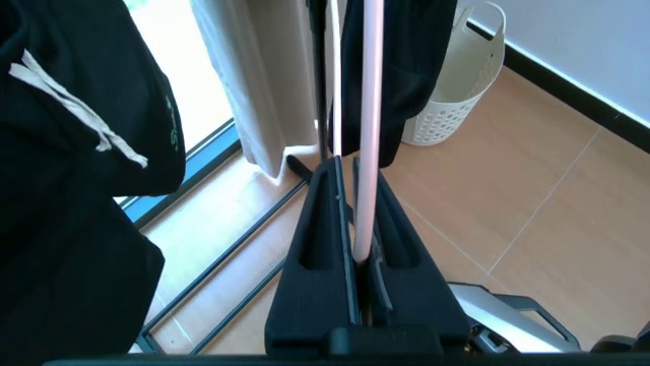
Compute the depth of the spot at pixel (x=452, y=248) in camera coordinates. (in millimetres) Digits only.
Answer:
1120
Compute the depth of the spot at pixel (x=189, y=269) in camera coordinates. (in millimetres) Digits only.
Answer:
1125
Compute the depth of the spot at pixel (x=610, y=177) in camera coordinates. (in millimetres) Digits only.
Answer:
1189
